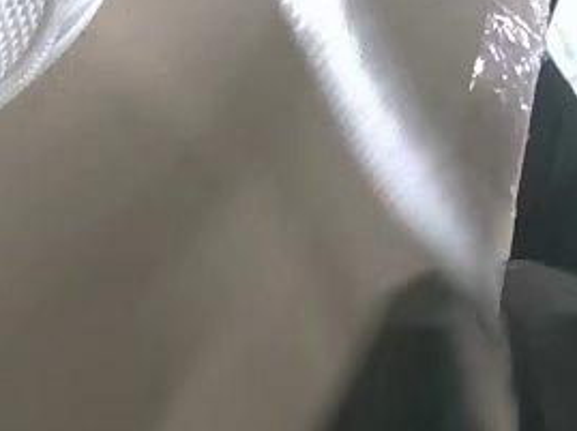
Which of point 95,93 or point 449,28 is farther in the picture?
point 449,28

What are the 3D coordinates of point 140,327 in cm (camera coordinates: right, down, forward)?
(-2.0, 1.6, 12.2)

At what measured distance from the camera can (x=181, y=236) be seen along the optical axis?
0.134 metres

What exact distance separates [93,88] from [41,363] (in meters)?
0.045

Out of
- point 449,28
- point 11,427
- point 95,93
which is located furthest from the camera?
point 449,28

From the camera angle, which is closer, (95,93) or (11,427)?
(11,427)

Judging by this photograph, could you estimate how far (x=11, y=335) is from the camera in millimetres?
110

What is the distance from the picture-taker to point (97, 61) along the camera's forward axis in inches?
5.45

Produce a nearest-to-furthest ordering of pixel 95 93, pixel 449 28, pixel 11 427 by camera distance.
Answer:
pixel 11 427 → pixel 95 93 → pixel 449 28

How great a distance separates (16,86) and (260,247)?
45 millimetres

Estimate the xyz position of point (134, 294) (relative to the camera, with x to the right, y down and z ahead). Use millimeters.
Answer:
(-21, 11, 124)

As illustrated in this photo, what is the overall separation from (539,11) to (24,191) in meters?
0.215

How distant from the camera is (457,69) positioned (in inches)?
8.83

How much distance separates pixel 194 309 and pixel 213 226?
16 mm

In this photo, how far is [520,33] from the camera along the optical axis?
10.44 inches

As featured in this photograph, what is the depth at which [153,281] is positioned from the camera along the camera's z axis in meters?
0.127

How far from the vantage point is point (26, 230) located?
0.117 meters

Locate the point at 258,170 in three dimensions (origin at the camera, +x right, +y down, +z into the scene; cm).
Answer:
(-0.5, -0.8, 15.2)

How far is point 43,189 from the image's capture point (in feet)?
0.400

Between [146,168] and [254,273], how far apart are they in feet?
0.078

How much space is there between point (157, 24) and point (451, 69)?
96 millimetres

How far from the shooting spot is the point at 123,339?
0.392 feet
